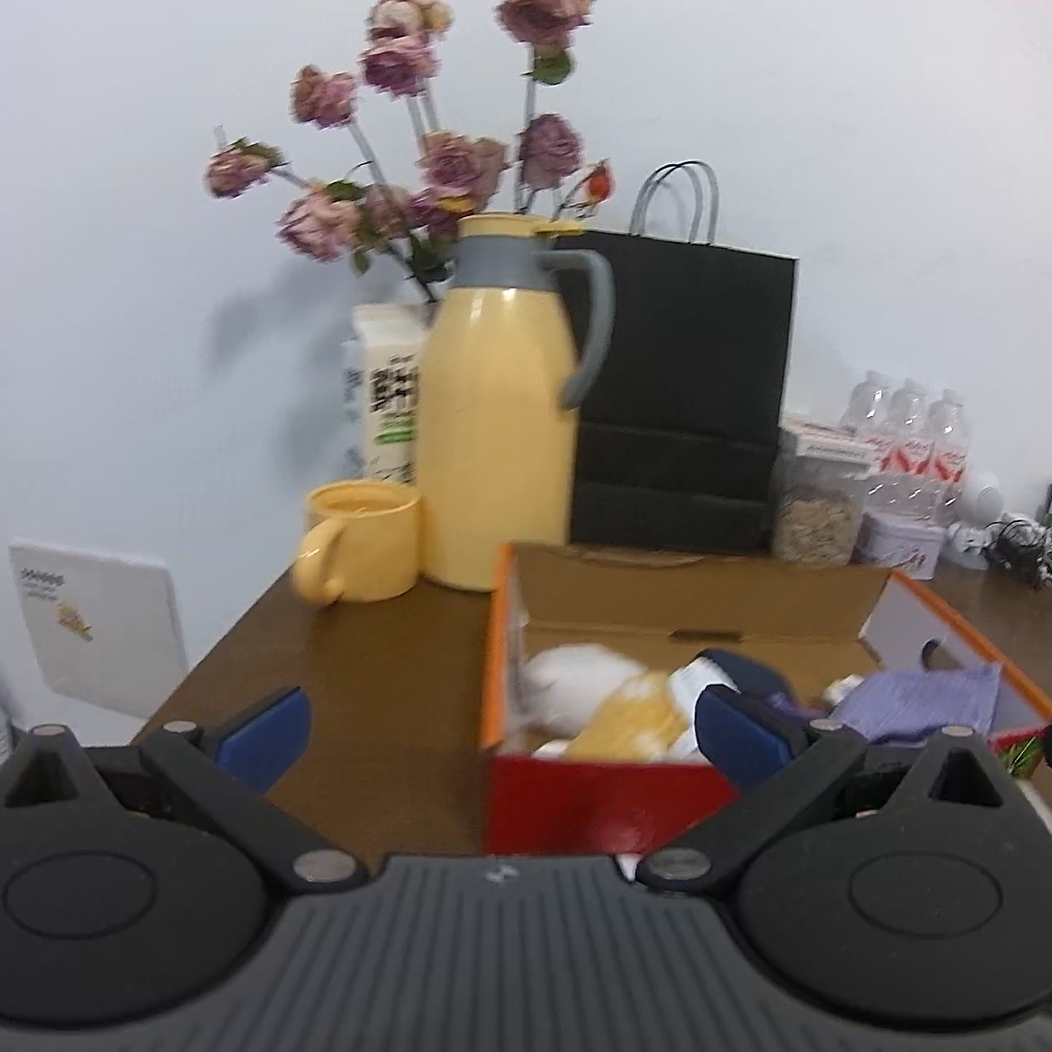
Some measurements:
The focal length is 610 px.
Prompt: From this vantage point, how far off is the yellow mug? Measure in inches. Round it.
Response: 18 inches

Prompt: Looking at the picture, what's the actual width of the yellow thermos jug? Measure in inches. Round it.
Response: 5 inches

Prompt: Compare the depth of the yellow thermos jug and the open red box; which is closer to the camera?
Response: The open red box

